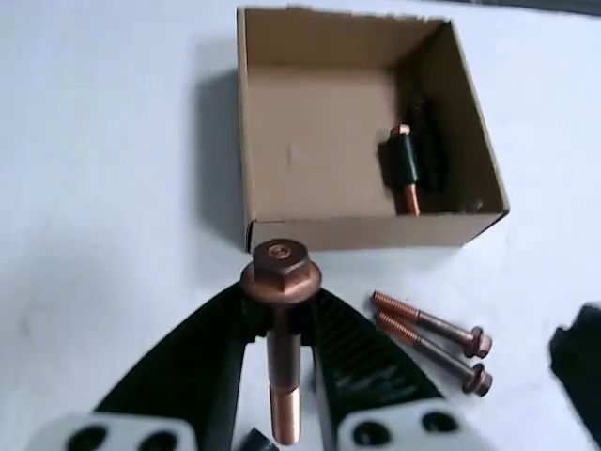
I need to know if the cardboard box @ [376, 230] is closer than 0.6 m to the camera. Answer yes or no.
yes
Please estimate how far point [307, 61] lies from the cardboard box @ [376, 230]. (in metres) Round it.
Roughly 0.16 m in a straight line.
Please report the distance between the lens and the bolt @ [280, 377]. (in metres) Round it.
Roughly 0.13 m from the viewpoint.
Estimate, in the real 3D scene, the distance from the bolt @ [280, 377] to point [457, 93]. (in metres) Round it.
approx 0.24 m
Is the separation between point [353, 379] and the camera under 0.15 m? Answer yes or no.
yes
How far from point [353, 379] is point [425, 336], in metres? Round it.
0.19 m
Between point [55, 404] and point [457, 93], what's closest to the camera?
That would be point [55, 404].
